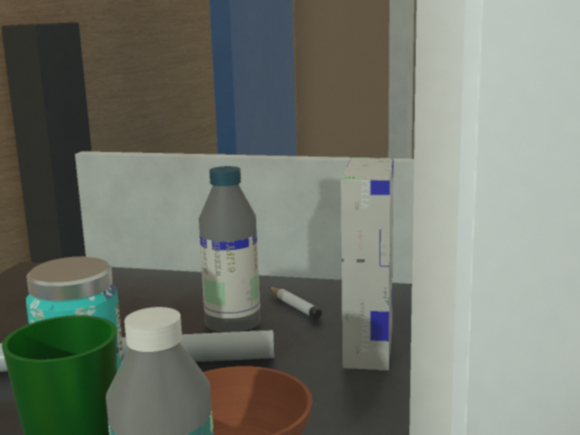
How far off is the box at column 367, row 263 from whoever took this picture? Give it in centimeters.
The camera is 63.9 centimeters from the box at column 367, row 263.
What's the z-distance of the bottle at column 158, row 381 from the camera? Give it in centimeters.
The bottle at column 158, row 381 sits about 41.2 centimeters away.
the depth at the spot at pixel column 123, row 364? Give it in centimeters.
42.3 centimeters, roughly.
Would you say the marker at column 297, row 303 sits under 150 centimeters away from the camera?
yes
